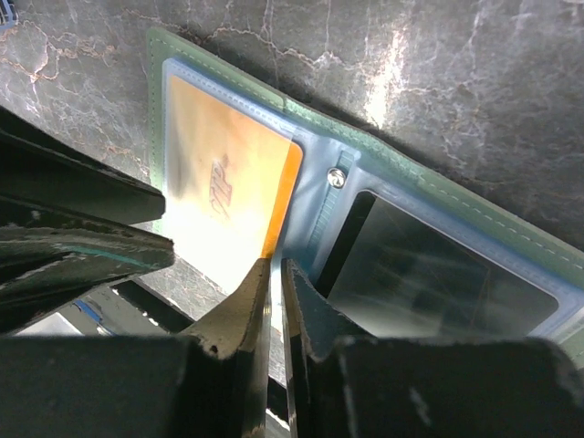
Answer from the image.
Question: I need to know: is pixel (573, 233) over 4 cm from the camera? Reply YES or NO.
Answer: YES

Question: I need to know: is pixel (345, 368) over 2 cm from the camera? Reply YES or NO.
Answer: YES

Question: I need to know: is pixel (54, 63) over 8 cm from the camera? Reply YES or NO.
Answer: YES

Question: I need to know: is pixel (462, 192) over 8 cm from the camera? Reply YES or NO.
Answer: YES

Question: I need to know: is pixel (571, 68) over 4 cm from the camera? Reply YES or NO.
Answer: YES

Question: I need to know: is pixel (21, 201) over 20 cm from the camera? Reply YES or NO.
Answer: NO

